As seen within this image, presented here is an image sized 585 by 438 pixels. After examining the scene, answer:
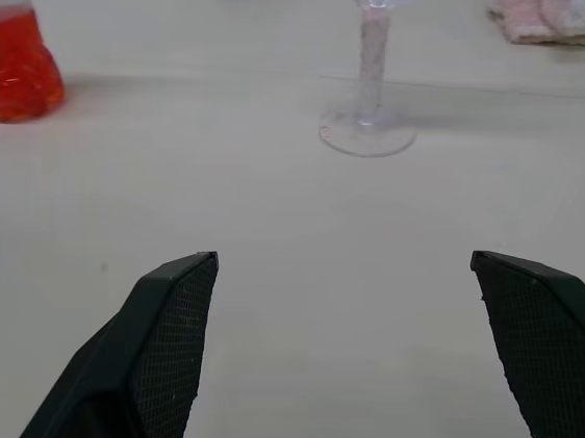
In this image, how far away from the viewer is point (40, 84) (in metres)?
0.327

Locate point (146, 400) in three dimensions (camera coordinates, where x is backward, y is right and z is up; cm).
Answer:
(-6.2, -2.2, -2.8)

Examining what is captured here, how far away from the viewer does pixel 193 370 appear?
8.3 centimetres

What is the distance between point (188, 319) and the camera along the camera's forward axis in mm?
81

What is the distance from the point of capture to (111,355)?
61 millimetres

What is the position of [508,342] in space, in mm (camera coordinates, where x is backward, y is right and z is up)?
(-85, 46, -26)

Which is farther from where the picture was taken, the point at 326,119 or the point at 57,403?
the point at 326,119

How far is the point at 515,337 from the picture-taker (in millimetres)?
82

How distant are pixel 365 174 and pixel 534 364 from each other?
205 mm

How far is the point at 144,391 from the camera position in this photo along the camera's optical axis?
0.061 metres

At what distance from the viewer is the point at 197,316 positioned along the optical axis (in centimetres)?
8.8

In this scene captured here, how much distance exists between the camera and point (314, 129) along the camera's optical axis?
30.9cm

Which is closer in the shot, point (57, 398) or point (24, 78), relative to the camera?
point (57, 398)

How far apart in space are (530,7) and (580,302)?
1.529 feet

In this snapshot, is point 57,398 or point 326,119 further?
point 326,119

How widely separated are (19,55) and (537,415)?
0.380 meters

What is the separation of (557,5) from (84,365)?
0.500 metres

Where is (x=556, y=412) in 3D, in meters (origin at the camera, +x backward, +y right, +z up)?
(-0.068, 0.046, -0.033)

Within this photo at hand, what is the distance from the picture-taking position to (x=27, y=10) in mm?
311

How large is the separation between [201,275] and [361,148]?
0.218 metres
